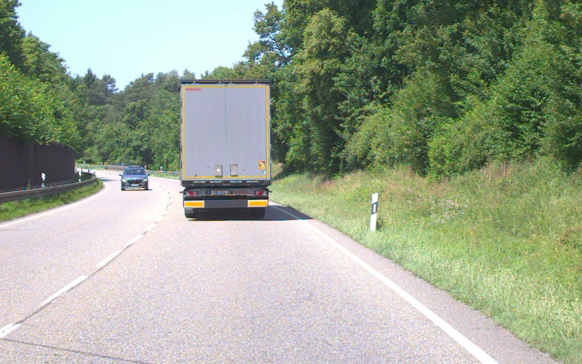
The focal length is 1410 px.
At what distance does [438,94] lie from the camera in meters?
54.7

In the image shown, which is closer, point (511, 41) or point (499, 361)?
point (499, 361)

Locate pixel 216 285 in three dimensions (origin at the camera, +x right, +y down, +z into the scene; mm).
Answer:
(-955, 1330, 18167)

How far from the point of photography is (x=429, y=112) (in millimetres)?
55466

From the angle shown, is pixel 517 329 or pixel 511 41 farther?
pixel 511 41

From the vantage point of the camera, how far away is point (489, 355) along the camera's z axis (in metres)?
11.5

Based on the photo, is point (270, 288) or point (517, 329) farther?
point (270, 288)

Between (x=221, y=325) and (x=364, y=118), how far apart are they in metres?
59.9

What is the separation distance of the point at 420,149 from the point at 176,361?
44165 mm

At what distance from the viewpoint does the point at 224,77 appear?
3888 cm

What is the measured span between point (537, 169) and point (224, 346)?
26.4 metres

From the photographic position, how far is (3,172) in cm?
5519

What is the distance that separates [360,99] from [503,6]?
2418cm

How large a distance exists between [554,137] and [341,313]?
80.4 ft

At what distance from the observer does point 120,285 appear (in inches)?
717

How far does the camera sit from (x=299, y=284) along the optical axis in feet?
60.6

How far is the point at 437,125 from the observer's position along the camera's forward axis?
53954 mm

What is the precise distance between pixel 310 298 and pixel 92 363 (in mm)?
5777

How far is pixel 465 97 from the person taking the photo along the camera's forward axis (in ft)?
162

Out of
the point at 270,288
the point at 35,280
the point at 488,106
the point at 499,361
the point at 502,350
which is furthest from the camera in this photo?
the point at 488,106

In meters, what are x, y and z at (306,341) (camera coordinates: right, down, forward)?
(0.13, 1.39, 12.34)

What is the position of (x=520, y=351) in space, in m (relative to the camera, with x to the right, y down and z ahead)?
(1.93, 1.42, 11.90)

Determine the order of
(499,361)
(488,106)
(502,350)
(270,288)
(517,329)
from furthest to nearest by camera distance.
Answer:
1. (488,106)
2. (270,288)
3. (517,329)
4. (502,350)
5. (499,361)
